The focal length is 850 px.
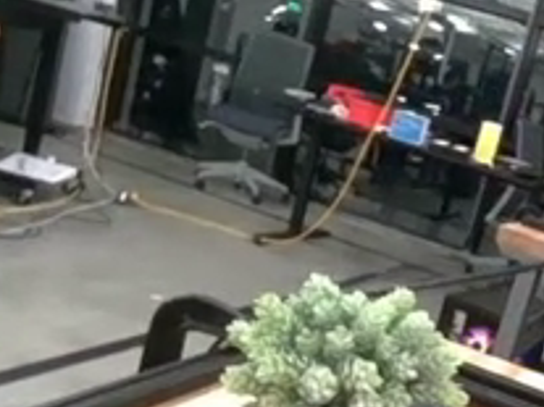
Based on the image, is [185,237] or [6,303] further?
[185,237]

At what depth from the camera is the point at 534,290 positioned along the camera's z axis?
6.977 ft

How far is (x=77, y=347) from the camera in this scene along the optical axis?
288.5cm

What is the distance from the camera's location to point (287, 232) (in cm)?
489.4

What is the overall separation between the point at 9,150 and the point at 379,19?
6.608 ft

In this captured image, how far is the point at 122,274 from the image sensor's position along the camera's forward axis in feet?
12.371

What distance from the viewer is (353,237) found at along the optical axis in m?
4.736

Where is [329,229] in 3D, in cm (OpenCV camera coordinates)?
(33.0, 14.7, 479.3)

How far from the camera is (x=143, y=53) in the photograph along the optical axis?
5.388 meters

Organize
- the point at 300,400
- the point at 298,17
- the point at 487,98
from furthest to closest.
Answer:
1. the point at 298,17
2. the point at 487,98
3. the point at 300,400

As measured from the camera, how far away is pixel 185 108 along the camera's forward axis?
17.360 feet

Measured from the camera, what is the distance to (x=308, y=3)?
4.936 meters

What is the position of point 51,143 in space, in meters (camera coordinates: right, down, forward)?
(-1.176, -0.318, 5.272)

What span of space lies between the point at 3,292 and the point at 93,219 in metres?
1.287

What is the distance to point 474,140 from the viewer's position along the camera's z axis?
4.163 m

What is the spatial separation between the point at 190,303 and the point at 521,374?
37.1 cm

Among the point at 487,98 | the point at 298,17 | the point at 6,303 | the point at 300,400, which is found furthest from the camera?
the point at 298,17

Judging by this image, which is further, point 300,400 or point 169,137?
point 169,137

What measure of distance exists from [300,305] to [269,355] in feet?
0.127

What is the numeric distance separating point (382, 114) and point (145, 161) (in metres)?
1.606

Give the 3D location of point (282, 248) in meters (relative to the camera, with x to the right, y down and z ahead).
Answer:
(0.074, 0.246, 4.750)

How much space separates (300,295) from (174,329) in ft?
0.843
